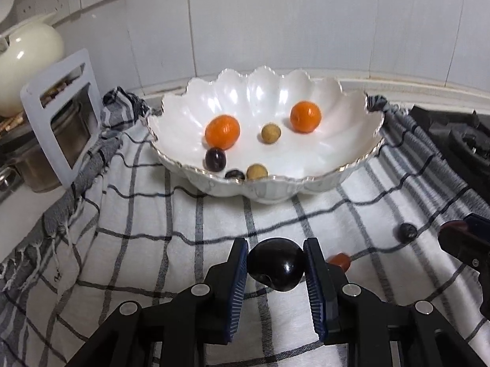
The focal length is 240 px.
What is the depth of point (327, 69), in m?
0.423
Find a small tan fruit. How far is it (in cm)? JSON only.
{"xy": [270, 134], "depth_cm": 31.1}
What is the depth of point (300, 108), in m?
0.323
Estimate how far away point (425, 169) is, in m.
0.274
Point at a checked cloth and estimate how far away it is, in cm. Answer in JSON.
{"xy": [134, 232], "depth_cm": 22.1}
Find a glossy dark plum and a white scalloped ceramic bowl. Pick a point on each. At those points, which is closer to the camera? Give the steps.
Glossy dark plum: pixel (277, 260), depth: about 11.1 cm
White scalloped ceramic bowl: pixel (316, 161), depth: about 29.8 cm
Depths: 11.1 < 29.8
Answer: glossy dark plum
